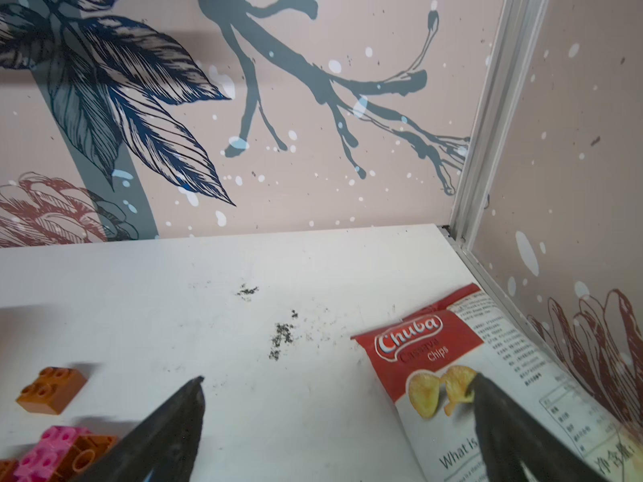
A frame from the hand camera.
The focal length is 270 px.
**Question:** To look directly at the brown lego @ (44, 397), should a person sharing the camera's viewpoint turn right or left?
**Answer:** left

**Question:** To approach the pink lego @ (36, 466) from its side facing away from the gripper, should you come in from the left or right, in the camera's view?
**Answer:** left

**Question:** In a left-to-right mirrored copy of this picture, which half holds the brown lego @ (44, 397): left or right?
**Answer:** right

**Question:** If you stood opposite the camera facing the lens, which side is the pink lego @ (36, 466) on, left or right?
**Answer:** right

